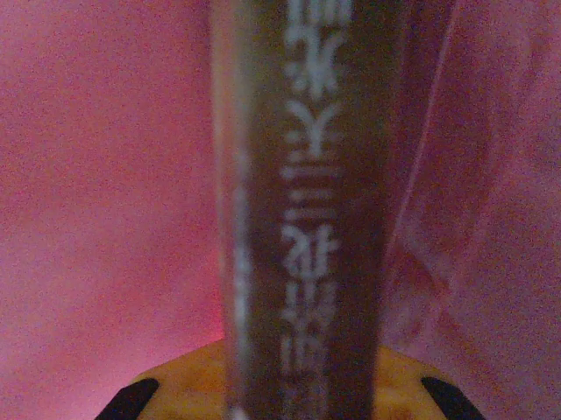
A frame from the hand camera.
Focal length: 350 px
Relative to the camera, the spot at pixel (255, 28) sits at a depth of 4.1 cm.
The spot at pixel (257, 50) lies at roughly 4.1 cm from the camera.
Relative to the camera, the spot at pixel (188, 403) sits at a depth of 5.7 cm.
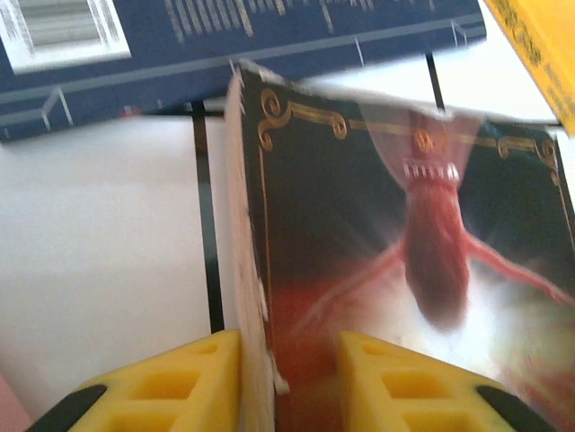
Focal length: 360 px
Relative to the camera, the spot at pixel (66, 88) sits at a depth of 9.4 cm.
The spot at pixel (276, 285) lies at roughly 9.0 cm from the camera.
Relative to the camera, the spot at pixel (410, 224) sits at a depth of 11.3 cm.
